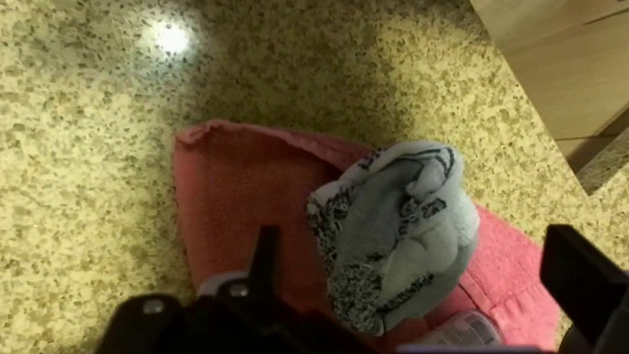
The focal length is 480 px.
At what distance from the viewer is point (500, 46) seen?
1277 mm

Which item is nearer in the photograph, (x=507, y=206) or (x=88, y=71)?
(x=88, y=71)

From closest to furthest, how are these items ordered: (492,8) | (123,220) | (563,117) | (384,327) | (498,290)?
(384,327), (123,220), (498,290), (563,117), (492,8)

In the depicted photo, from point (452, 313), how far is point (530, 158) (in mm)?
116

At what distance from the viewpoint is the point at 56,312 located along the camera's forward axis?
250mm

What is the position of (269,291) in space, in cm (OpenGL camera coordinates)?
(-1.1, -2.8, -11.7)

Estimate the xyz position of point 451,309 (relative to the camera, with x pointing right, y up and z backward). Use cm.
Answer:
(8.7, -8.4, -30.0)

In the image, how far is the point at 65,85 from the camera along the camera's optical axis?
0.824ft

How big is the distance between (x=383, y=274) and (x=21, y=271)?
0.600ft

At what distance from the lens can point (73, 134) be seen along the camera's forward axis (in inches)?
9.93

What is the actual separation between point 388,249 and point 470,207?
56 mm

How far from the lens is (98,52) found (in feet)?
0.837

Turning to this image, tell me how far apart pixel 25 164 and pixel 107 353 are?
192 mm

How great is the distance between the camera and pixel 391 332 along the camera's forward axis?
0.917ft

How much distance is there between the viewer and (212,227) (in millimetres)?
265

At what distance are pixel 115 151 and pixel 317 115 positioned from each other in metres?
0.113

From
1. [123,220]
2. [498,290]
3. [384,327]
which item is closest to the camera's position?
[384,327]

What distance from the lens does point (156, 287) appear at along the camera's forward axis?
0.861ft

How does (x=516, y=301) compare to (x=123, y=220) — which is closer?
(x=123, y=220)

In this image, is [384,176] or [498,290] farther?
[498,290]

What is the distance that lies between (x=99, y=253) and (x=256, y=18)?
154mm

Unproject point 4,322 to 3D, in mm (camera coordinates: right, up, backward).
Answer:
(-157, -74, -245)

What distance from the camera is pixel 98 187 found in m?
0.255
